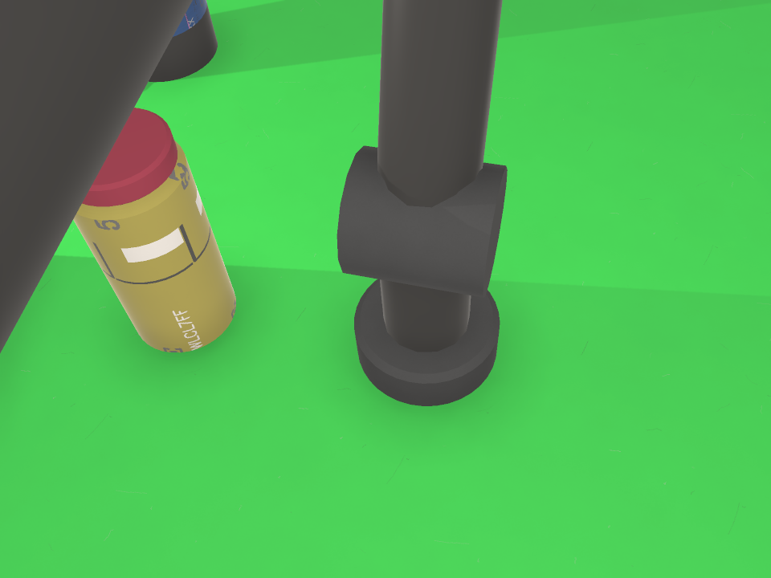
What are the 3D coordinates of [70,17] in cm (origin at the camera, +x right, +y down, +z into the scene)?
(-3.8, -3.3, 9.2)

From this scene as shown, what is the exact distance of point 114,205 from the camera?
377mm

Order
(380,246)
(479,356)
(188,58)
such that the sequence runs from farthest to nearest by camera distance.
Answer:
(188,58)
(479,356)
(380,246)

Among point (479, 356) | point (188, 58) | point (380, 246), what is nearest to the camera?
point (380, 246)

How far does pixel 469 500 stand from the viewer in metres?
0.417

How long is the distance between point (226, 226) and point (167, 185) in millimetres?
162

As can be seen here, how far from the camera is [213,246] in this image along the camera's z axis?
446mm

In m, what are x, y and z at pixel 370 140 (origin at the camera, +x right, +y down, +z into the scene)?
(-0.012, -0.116, 0.594)

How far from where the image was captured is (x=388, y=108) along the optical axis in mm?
336

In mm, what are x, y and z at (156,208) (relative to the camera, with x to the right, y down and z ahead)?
(-116, -41, 383)

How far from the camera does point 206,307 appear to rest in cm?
45.8

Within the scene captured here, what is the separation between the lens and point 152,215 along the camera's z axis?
1.262ft

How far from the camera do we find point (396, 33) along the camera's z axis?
0.315 metres

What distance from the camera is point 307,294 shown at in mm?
508

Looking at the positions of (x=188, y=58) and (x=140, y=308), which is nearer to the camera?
(x=140, y=308)

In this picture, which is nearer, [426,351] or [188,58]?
[426,351]

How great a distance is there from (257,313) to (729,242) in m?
0.322

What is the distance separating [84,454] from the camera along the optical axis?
44.6cm

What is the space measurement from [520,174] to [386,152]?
240mm

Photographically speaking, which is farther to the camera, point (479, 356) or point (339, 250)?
point (479, 356)

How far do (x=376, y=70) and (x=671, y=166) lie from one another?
0.835 ft

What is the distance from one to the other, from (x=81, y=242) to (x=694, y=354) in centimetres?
42.3

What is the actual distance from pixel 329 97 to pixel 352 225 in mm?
301
